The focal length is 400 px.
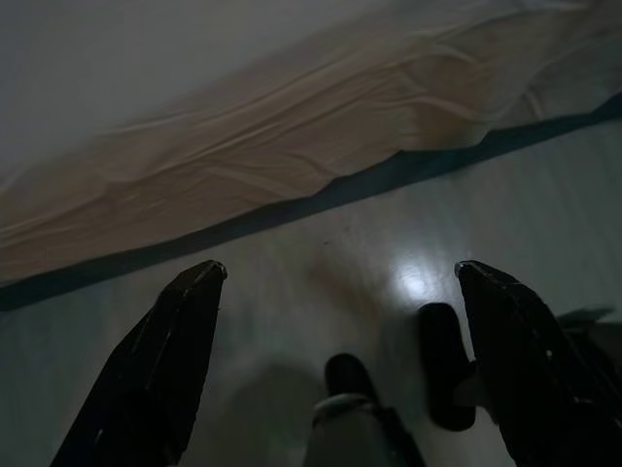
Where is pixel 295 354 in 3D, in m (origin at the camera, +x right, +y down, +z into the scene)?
(-0.029, 0.193, 0.626)

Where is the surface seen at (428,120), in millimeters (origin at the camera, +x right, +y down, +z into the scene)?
(112, -111, 392)

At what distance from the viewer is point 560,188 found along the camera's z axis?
67.5cm

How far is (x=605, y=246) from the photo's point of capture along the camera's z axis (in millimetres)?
650

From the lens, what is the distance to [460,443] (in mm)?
597

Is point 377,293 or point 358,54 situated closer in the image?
point 358,54

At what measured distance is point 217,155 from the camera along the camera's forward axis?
1.105ft

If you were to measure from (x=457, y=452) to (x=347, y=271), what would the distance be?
0.317m

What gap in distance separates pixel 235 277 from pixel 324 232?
0.537 feet

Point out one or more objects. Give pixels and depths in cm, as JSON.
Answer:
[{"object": "pale glossy floor", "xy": [320, 293], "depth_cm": 64.1}]

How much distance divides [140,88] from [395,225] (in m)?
0.472

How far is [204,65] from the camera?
278 mm

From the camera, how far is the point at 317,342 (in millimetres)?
627

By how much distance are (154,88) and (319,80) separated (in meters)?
0.119

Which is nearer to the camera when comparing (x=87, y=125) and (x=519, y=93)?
(x=87, y=125)

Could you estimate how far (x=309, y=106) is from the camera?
0.319 metres

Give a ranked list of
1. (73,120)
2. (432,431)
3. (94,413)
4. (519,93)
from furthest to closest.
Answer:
1. (432,431)
2. (519,93)
3. (73,120)
4. (94,413)

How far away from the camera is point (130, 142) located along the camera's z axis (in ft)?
0.984
